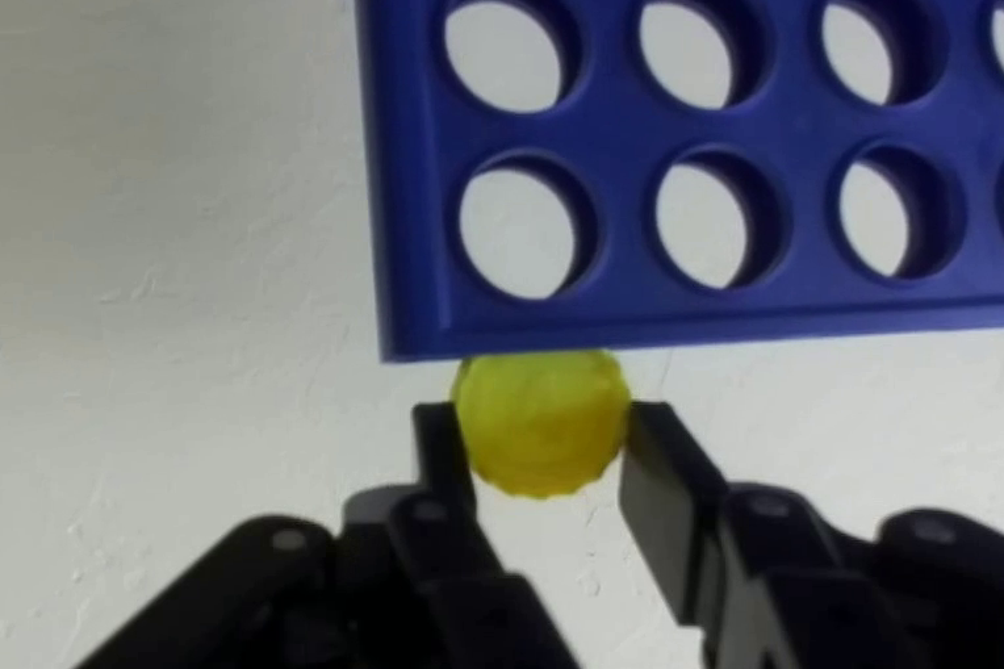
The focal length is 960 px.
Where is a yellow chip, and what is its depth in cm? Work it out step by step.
Position in the image: (540, 400)
Edges: (538, 354), (546, 497)
Size in pixels = √((546 - 538)² + (497 - 354)²) = 143 px
True size ≈ 2.5 cm
Depth = focal length × true size / size in pixels = 960 × 2.5 / 143 = 16.8 cm
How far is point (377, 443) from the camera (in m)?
0.372
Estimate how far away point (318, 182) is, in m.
0.373
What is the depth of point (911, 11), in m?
0.180
